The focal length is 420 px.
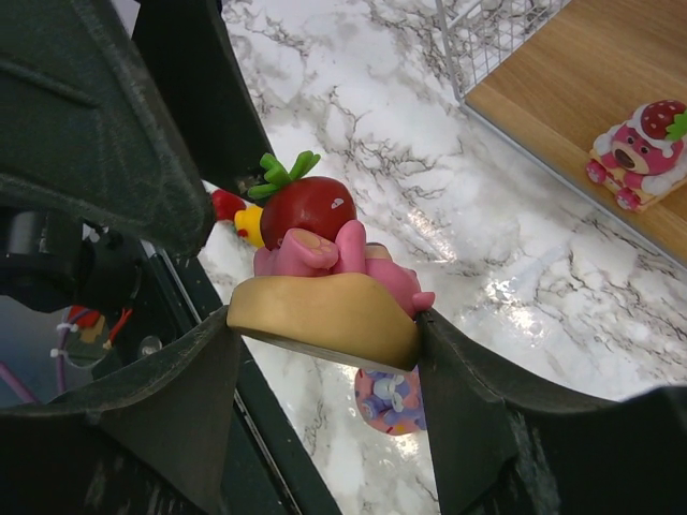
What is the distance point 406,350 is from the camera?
118 mm

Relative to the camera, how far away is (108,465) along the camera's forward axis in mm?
63

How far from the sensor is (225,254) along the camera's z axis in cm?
41.6

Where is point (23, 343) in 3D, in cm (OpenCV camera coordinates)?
(-38.3, 10.0, 49.3)

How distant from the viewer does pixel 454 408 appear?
0.096 meters

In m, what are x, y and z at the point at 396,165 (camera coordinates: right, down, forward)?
(0.044, -0.083, 0.371)

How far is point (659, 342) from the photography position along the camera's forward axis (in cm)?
25.9

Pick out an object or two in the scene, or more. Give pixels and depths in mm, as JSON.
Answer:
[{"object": "strawberry-topped cake toy", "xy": [323, 269], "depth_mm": 114}]

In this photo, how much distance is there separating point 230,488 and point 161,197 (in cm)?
32.5

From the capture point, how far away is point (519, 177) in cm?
32.6

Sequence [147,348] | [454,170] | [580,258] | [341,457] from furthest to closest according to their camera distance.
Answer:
[147,348]
[454,170]
[341,457]
[580,258]

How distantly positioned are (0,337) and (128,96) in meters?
0.589

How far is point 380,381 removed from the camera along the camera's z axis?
0.956 feet

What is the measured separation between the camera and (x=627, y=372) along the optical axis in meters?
0.261

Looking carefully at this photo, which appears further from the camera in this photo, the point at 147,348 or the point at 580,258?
the point at 147,348

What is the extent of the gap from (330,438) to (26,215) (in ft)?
0.980

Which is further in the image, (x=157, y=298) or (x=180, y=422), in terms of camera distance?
(x=157, y=298)

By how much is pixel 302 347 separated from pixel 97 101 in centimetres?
7.6
